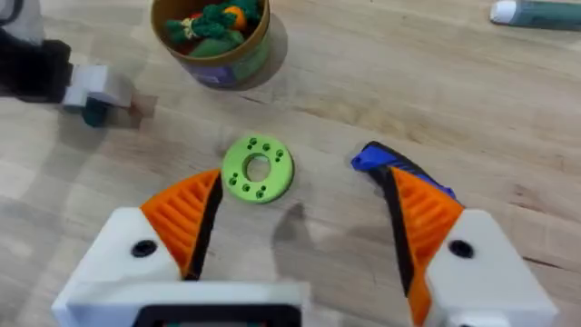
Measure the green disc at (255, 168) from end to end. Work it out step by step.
Physical size ≈ 9.0 cm
Edge pixels: (223, 160), (291, 177)
Size in pixels = √((291 - 223)² + (177 - 160)²) = 70 px
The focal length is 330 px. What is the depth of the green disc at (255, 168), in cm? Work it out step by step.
Distance = focal length · physical size / size in pixels = 330 · 9.0 / 70 = 42.4 cm
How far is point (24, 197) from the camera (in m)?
0.459
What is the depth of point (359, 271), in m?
0.402
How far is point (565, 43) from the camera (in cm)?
44.8
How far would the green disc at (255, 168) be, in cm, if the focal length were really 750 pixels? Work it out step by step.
Distance = focal length · physical size / size in pixels = 750 · 9.0 / 70 = 96.4 cm
